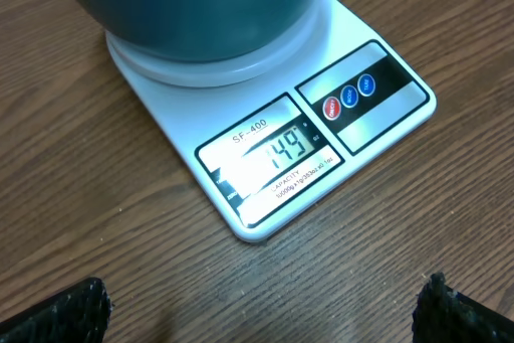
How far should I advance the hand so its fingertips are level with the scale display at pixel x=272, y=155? About 10.2 centimetres.
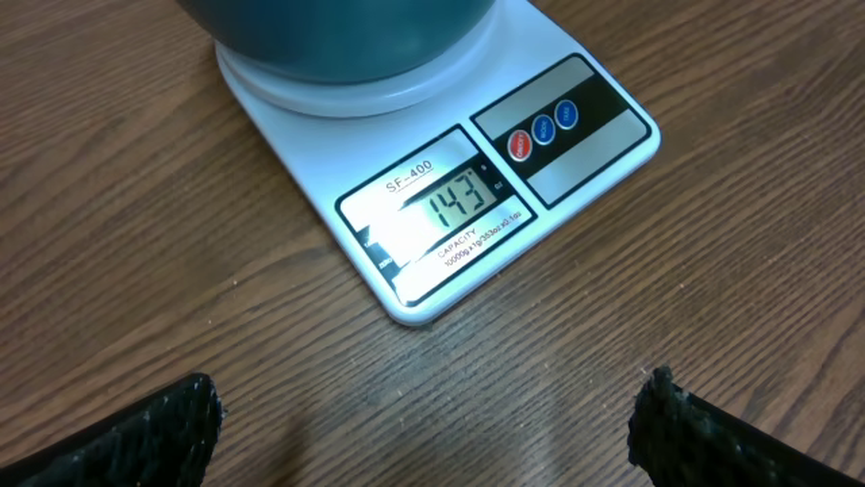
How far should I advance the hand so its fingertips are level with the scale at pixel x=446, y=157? About 11.8 centimetres.
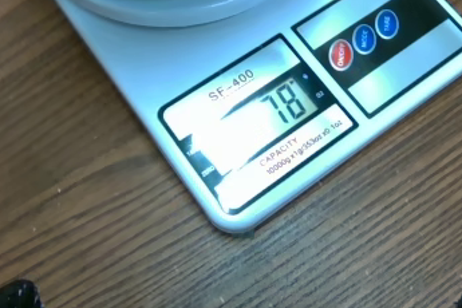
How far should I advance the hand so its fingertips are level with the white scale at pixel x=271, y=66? About 11.9 centimetres.
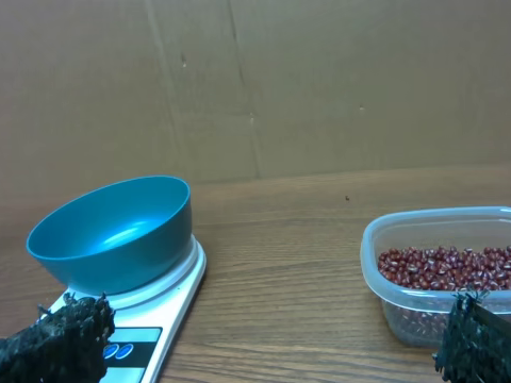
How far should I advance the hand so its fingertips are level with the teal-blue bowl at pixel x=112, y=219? About 30.5 centimetres.
